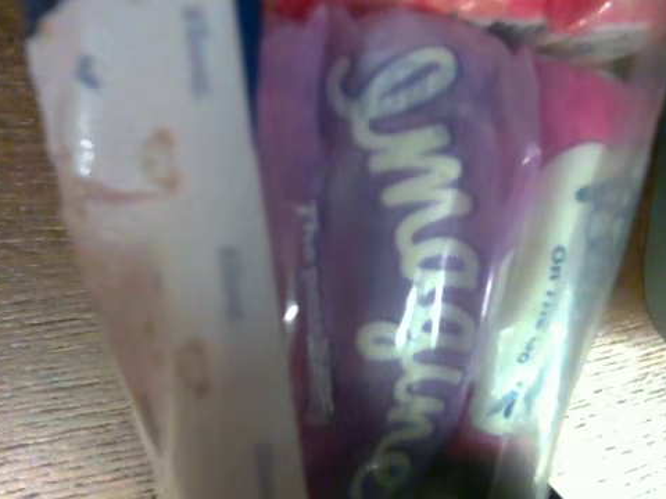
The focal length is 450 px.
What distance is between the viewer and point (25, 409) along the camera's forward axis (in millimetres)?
105

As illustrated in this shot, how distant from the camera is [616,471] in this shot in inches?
5.43

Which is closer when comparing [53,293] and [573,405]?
[53,293]

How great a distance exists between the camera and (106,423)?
4.27 inches

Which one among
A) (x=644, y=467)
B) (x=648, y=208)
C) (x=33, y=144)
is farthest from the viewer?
(x=644, y=467)

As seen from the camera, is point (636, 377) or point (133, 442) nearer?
point (133, 442)

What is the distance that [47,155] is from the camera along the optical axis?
0.10m

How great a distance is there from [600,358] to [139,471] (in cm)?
12.9

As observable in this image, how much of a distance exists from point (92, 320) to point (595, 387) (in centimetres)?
13.7

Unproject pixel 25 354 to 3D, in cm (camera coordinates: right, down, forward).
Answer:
(-6.6, 2.3, 10.2)

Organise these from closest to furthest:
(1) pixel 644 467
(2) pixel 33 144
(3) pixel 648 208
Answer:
(2) pixel 33 144
(3) pixel 648 208
(1) pixel 644 467

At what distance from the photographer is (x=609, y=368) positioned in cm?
12.9

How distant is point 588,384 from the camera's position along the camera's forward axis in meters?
0.13

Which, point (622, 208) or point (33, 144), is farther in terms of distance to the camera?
point (622, 208)

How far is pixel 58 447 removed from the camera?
108mm

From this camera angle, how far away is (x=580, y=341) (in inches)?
4.90

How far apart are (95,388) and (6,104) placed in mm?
62

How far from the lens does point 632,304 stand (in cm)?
12.5

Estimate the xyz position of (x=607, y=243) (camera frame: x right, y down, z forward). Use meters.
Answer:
(0.076, -0.002, 0.119)

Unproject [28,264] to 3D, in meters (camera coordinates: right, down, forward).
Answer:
(-0.063, 0.003, 0.099)

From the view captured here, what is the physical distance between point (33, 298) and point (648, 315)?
0.16 meters

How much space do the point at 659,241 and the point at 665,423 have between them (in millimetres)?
68
